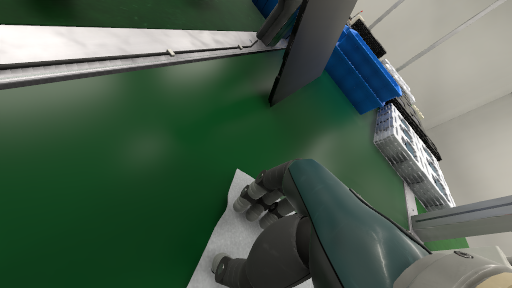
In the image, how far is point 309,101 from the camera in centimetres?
46.3

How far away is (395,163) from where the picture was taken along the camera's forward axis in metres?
0.60

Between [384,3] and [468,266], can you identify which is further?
[384,3]

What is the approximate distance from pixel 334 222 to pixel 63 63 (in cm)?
23.6

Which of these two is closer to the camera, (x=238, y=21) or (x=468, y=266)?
(x=468, y=266)

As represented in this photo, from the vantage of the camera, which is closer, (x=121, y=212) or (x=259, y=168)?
(x=121, y=212)

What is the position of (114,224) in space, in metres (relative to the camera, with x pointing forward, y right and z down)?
(0.140, -0.101, 0.057)

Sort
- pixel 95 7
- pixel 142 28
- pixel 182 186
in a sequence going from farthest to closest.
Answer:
pixel 142 28 → pixel 95 7 → pixel 182 186

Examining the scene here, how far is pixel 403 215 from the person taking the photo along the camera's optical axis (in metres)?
0.48

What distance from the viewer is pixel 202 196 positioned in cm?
19.0

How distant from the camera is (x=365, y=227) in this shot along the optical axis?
0.07 m

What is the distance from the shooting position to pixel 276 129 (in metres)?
0.32

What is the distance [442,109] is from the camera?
328.9cm

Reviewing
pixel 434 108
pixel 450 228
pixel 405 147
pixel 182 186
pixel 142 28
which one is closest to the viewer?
pixel 182 186

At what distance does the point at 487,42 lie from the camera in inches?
108.14

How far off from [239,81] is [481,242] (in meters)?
2.42

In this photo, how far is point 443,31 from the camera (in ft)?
9.55

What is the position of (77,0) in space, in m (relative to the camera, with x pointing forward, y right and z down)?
(0.207, -0.189, -0.152)

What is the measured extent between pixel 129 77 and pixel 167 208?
5.55 inches

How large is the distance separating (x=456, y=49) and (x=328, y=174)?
431.3 centimetres

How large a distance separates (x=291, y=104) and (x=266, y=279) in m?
0.34

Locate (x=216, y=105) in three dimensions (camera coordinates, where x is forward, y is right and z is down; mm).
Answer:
(263, -53, -52)

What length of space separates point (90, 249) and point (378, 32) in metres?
4.29
